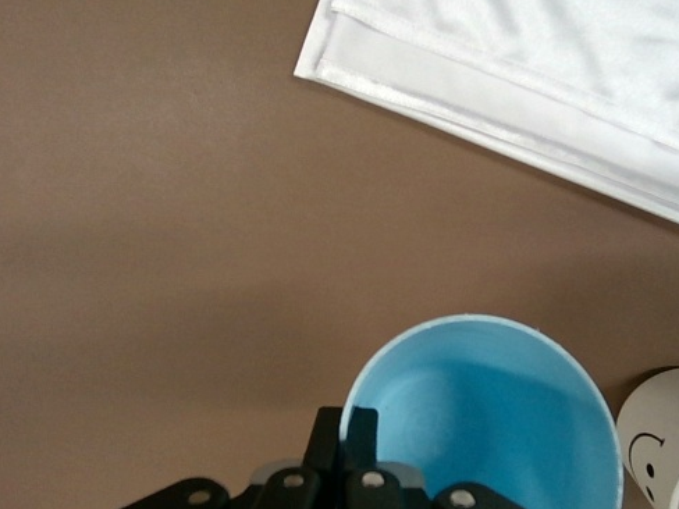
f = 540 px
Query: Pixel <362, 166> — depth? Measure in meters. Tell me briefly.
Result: 0.328 m, roughly.
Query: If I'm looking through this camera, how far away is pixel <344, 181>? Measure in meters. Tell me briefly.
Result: Approximately 0.331 m.
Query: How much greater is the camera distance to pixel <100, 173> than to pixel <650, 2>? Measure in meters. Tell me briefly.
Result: 0.058 m, approximately.
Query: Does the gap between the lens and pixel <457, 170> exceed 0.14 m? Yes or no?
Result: Yes.
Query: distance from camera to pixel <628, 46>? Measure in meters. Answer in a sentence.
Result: The camera is 0.295 m from pixel <628, 46>.
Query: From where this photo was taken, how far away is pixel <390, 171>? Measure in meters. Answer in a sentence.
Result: It's roughly 0.327 m from the lens.
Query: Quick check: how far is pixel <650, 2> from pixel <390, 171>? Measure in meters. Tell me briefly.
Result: Just about 0.176 m.
